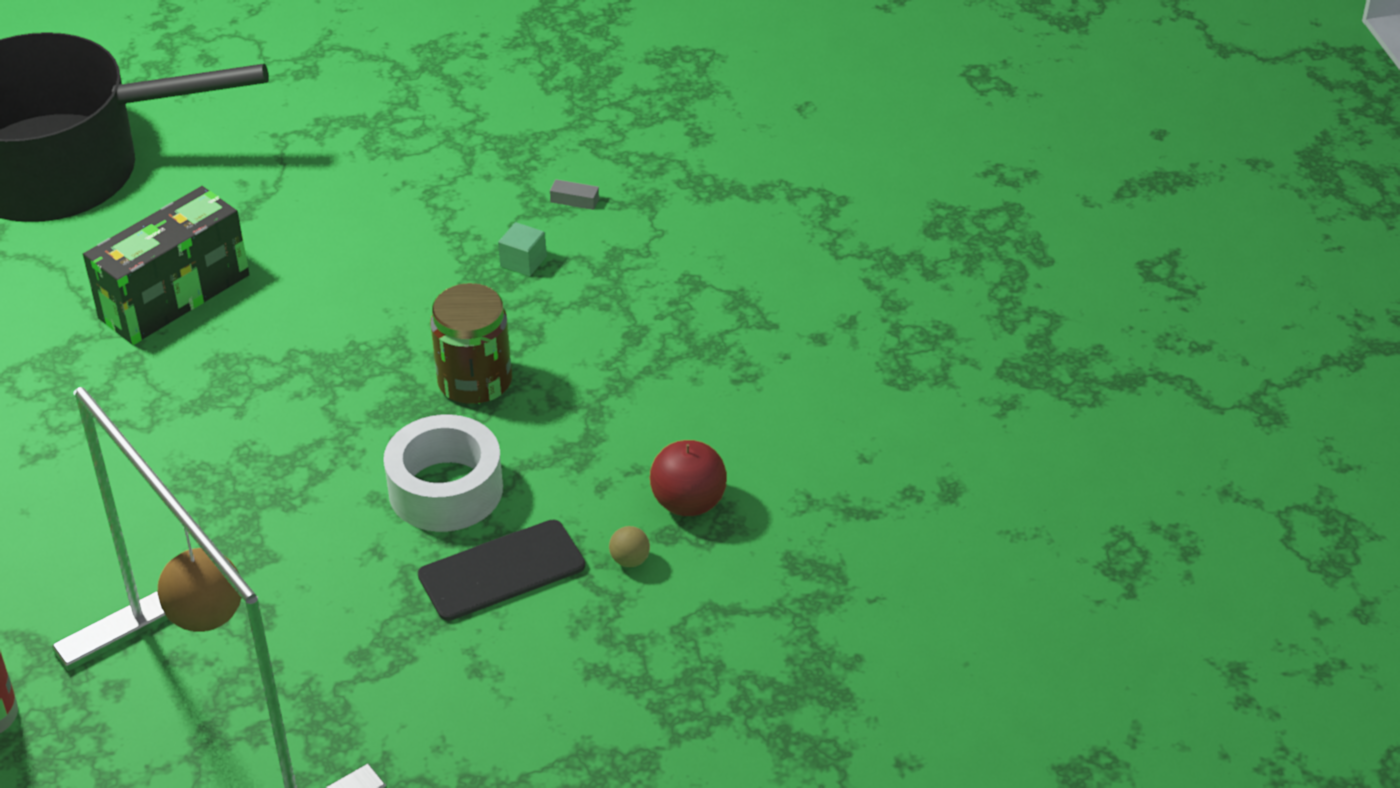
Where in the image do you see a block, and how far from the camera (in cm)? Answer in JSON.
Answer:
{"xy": [522, 249], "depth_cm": 255.9}

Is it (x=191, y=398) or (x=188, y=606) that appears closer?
(x=188, y=606)

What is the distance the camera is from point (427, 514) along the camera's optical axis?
229.9 cm

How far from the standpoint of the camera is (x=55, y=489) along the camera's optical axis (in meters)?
2.36

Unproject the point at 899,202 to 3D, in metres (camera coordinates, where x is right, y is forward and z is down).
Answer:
(0.221, 2.666, -0.212)

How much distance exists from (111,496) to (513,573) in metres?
0.38

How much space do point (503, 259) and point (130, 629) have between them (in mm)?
603

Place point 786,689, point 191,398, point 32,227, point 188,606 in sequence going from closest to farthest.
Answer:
point 188,606 < point 786,689 < point 191,398 < point 32,227

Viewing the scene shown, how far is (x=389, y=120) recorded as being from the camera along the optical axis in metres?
2.78

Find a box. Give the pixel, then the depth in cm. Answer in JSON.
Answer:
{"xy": [166, 264], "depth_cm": 248.6}

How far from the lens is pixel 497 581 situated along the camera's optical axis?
7.400ft

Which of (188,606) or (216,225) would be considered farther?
(216,225)

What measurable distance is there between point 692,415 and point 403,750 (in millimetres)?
491

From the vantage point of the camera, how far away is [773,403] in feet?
8.00

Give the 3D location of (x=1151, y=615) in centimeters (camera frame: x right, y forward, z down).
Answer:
(41.7, 222.9, 20.5)

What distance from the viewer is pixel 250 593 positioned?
1859mm

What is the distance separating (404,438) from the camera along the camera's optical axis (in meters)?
2.34

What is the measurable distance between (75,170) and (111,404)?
323 millimetres

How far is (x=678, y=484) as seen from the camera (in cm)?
227.9
